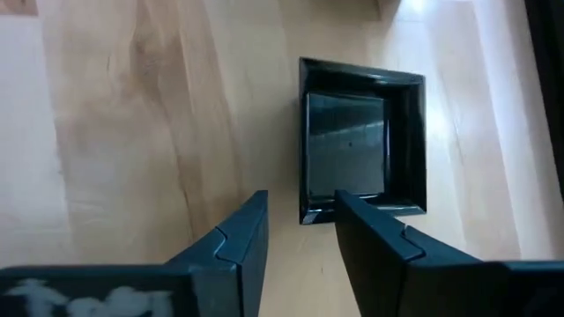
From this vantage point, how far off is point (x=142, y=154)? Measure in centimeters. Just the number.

10.2

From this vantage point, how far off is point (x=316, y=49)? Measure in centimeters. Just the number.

13.3

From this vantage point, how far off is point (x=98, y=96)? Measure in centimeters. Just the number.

9.8

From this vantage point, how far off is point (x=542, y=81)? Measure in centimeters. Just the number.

19.1

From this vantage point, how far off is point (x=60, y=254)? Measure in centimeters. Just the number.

9.0

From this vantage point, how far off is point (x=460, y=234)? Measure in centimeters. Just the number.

15.4

